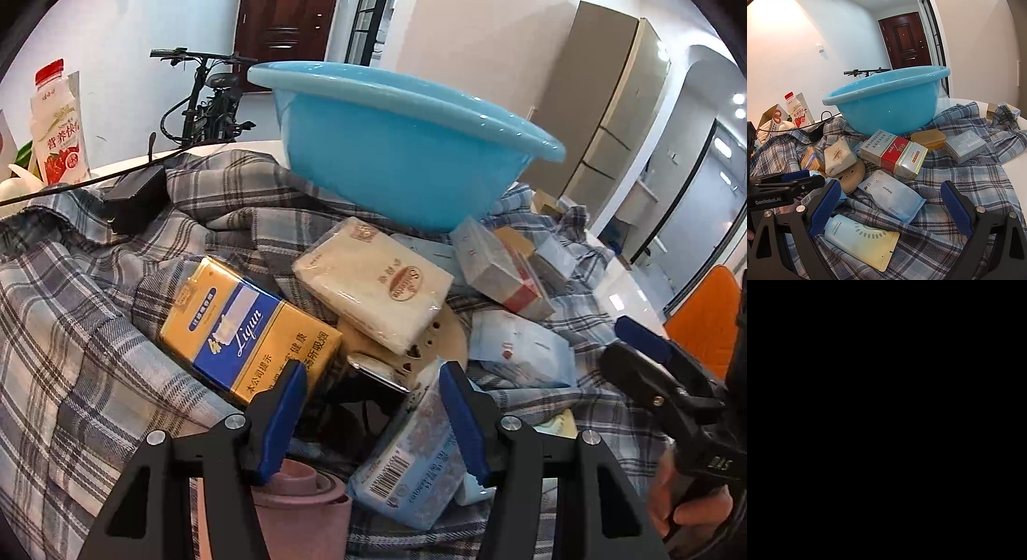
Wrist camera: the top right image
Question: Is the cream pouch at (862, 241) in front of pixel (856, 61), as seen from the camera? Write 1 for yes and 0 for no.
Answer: 1

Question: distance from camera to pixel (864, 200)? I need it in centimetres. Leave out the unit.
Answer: 16.9

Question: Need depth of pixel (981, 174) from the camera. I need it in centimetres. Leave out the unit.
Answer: 15.2

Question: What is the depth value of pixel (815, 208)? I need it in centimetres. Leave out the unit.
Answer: 6.9

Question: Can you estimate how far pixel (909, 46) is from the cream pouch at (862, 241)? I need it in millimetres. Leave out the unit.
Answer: 4178

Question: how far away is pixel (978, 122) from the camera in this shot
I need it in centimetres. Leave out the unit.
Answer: 22.8

